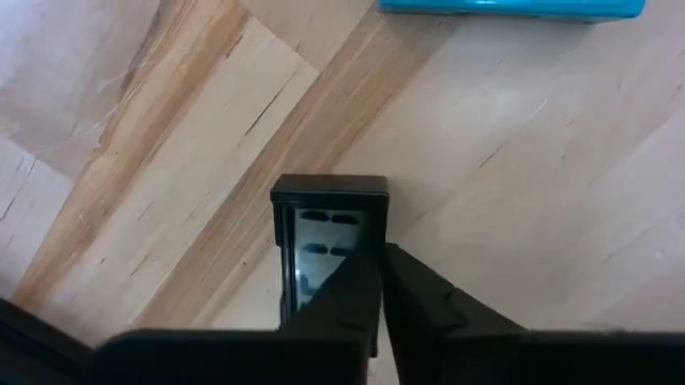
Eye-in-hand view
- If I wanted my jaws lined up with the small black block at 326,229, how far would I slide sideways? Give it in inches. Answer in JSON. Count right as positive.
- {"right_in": -0.6}
